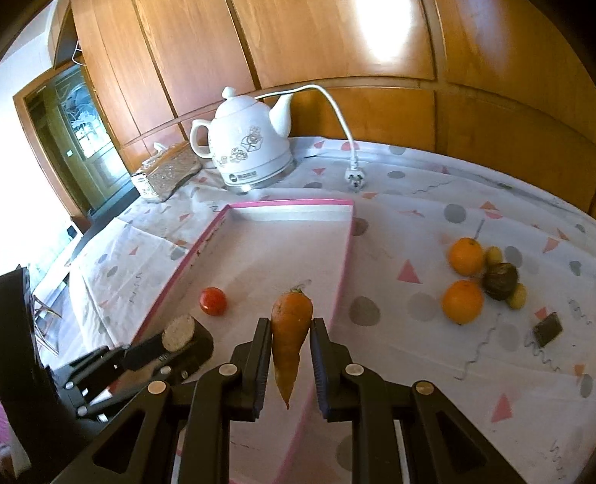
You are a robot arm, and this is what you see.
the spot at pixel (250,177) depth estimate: 0.41 m
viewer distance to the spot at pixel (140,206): 0.57 m
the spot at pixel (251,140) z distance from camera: 0.36 m
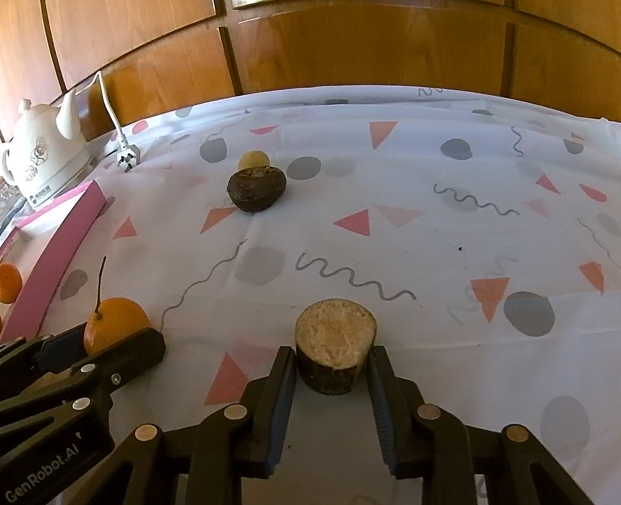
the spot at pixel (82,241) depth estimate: 0.22 m
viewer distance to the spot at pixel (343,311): 0.12 m
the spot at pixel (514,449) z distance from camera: 0.05 m
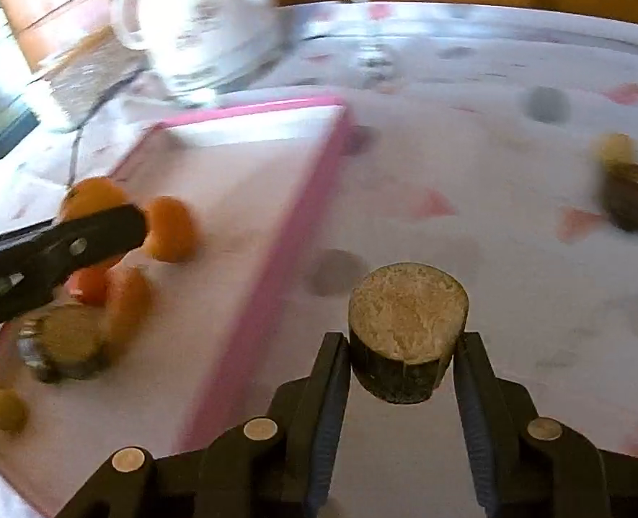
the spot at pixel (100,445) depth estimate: 0.20 m
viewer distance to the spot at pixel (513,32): 0.35 m
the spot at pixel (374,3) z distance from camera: 0.41 m
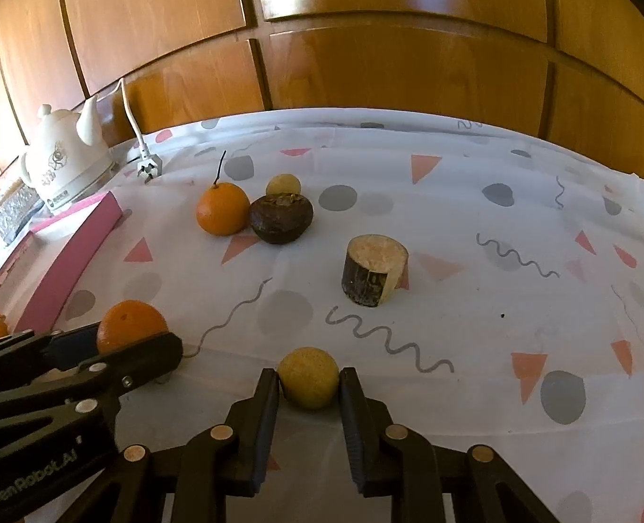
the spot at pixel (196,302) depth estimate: 0.16 m
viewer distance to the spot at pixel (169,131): 0.37 m
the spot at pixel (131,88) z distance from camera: 0.36 m
